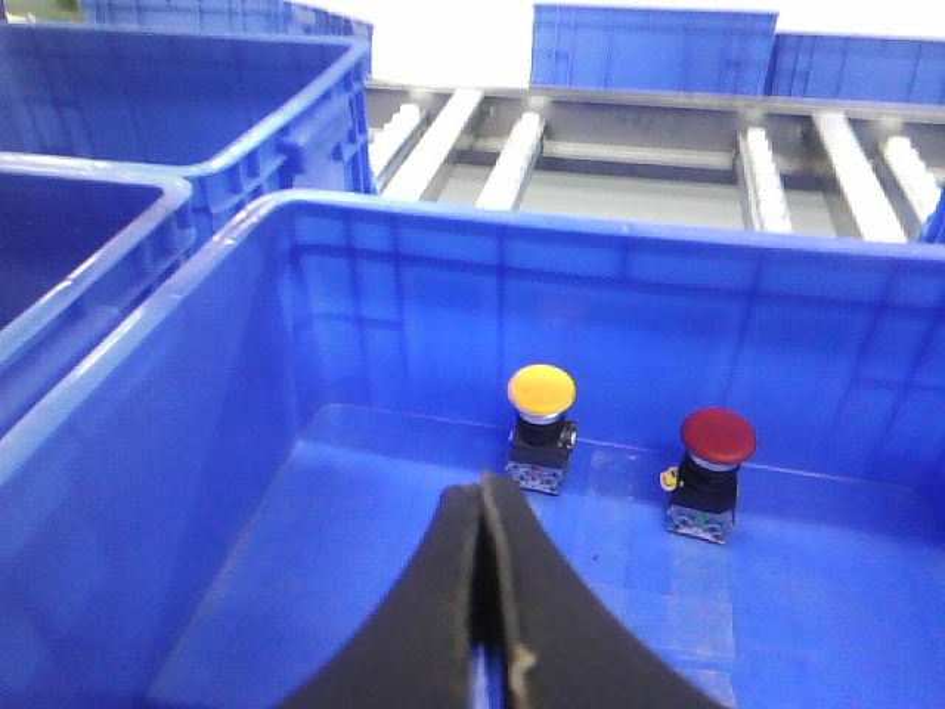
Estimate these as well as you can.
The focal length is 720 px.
In image pixels, stepping by dx = x of the yellow button at (542, 390) minus x of the red button at (716, 435) moves you which way, right or left?

left

Would it be wrong to deny that the red button at (716, 435) is to the right of the yellow button at (542, 390), from the camera's perspective?

yes

